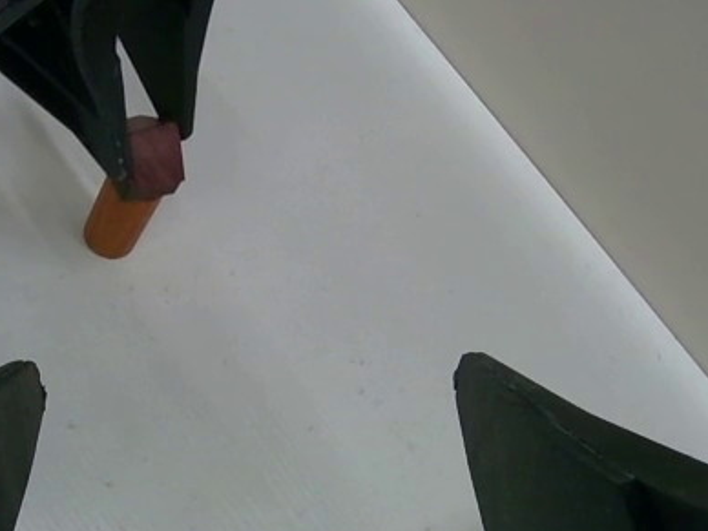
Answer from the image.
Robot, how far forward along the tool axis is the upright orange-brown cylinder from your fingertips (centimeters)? ~17.7 centimeters.
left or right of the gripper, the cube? Left.
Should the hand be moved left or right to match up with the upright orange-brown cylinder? Left.
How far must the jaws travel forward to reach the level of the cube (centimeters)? ~17.5 centimeters.
